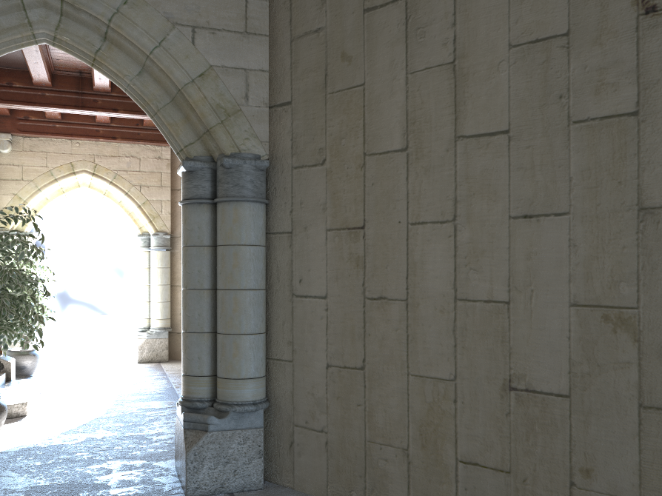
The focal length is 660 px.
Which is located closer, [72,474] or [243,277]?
[243,277]

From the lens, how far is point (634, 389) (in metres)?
2.26

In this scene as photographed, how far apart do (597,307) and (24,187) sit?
25.8 ft

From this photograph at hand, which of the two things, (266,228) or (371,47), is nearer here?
(371,47)

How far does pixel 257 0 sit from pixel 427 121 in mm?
1268

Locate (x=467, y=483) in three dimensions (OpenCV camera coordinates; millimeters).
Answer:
(573, 989, 2687)

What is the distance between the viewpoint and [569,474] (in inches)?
94.4

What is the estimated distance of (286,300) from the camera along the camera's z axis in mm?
3482

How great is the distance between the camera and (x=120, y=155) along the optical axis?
8.86 m

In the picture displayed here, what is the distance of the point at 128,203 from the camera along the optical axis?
352 inches

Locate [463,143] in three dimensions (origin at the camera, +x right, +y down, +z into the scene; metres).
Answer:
(0.56, -0.44, 2.78)

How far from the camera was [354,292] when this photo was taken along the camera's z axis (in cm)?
316

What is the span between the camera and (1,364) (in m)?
4.41

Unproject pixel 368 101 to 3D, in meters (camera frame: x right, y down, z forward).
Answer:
(0.18, -0.69, 3.15)

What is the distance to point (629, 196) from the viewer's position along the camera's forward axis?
2307 mm

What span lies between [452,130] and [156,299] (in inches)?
269

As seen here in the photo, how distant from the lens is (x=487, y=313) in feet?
8.74

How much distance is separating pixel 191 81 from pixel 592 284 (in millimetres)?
2192

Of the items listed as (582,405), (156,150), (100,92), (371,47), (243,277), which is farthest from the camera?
(156,150)

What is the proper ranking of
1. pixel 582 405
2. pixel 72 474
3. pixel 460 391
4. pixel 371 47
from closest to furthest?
1. pixel 582 405
2. pixel 460 391
3. pixel 371 47
4. pixel 72 474

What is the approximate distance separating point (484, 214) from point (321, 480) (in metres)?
1.58

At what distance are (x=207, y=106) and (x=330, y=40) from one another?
707mm

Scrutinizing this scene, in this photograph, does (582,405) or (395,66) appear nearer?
(582,405)
